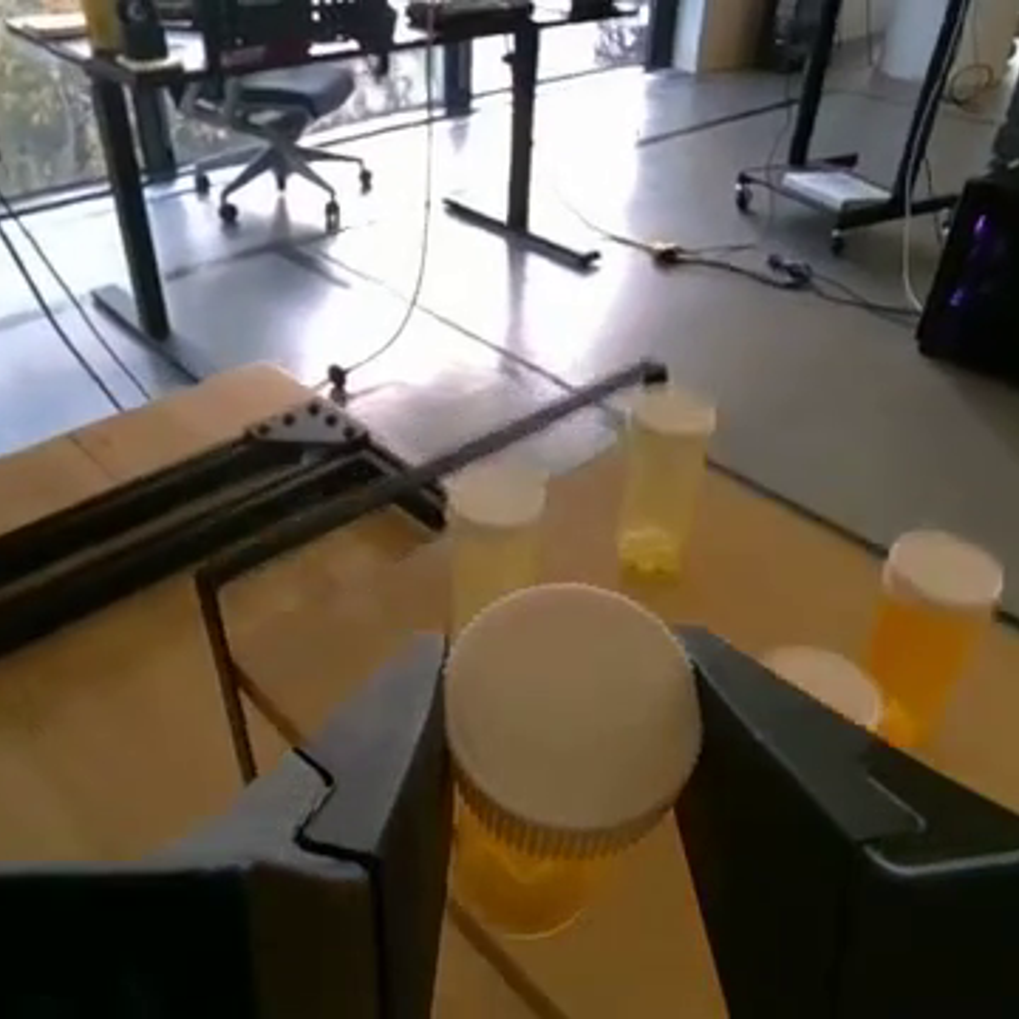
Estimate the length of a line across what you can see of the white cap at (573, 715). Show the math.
True span ≈ 2.6 cm
Endpoints: (573, 584), (573, 850)
Span in pixels = 850 - 584 = 266 px
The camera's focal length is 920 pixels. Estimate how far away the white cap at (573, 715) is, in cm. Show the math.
Depth = focal length · true span / span in pixels = 920 · 2.6 / 266 = 9.0 cm
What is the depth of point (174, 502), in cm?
56.4
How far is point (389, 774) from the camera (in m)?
0.069
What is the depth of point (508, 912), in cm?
11.4
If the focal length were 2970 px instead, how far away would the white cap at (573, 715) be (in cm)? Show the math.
Depth = focal length · true span / span in pixels = 2970 · 2.6 / 266 = 29.0 cm
